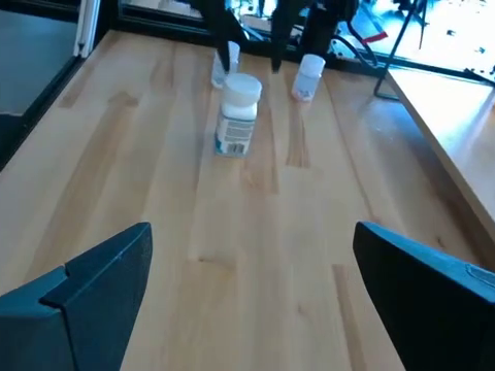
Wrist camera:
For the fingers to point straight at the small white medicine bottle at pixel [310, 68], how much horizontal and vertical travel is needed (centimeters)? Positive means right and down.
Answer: [9.9, -4.4]
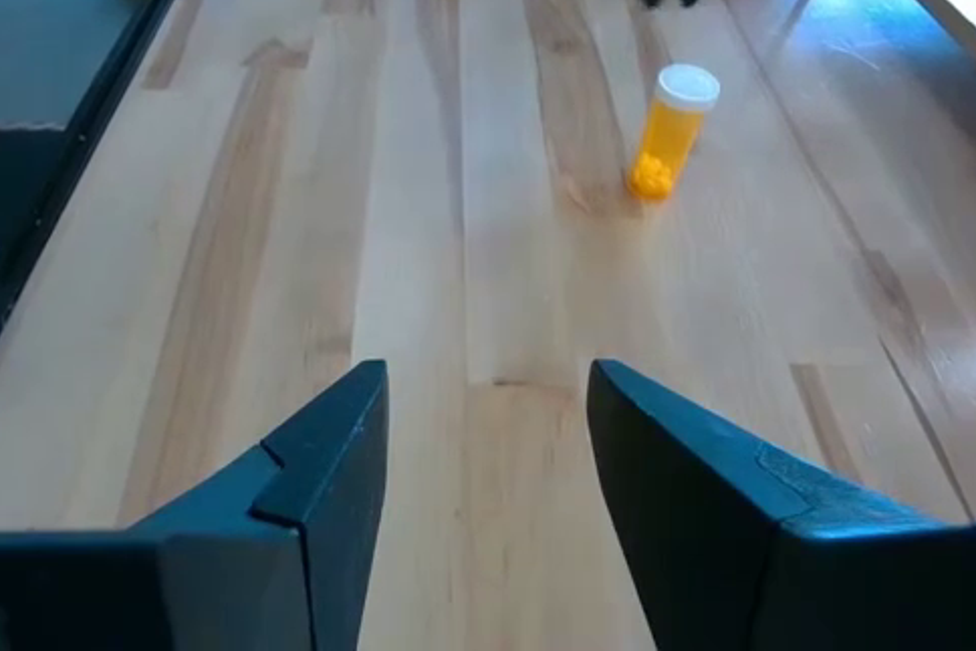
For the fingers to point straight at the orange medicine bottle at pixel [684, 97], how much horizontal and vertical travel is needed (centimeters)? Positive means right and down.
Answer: [9.0, -3.5]
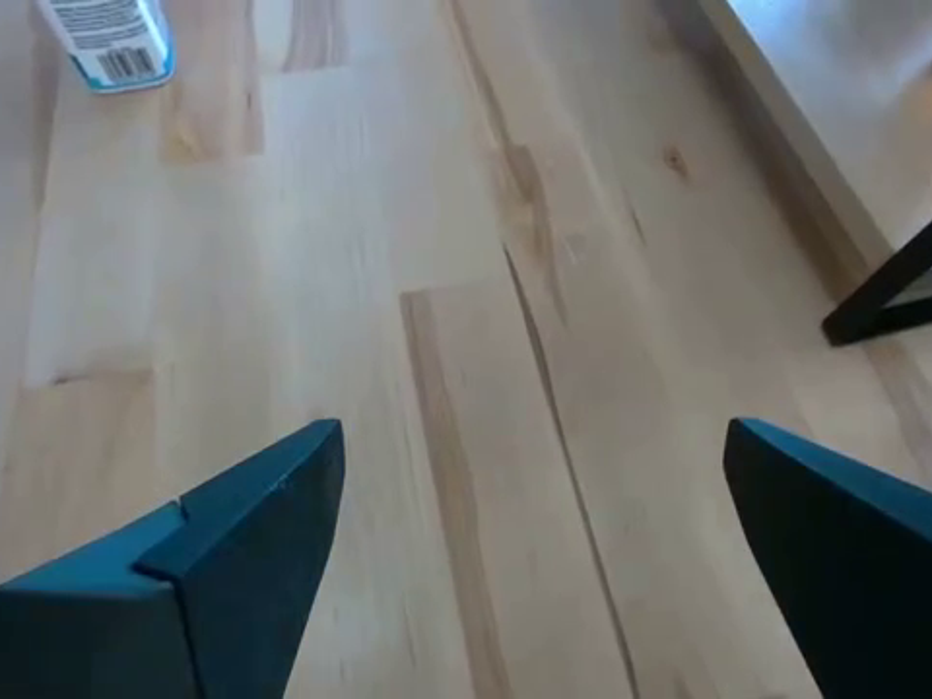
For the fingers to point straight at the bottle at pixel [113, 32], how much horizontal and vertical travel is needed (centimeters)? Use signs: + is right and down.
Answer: [-16.5, -8.7]
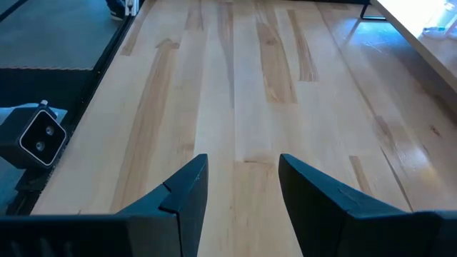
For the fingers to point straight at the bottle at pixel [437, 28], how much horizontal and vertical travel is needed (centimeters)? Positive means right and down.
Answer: [31.0, -7.5]
